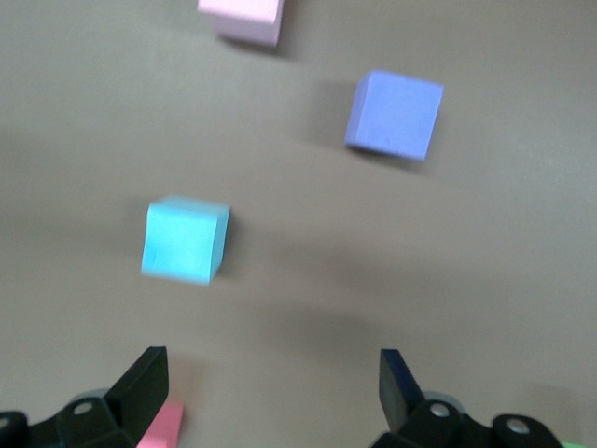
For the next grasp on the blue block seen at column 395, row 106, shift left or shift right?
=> Right
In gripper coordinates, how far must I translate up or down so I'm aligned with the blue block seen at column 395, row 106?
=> Up 141 mm
